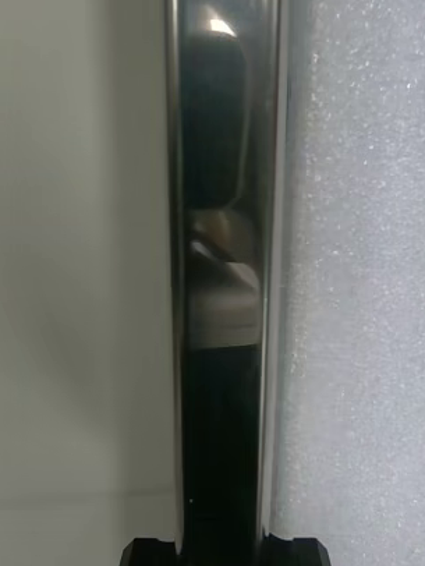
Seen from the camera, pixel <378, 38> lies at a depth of 94 mm.
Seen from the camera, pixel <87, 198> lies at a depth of 100 mm.
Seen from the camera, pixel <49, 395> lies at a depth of 113 mm.
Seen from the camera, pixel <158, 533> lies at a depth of 126 mm.
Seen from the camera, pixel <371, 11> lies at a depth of 92 mm.
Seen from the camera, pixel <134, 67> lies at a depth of 94 mm.
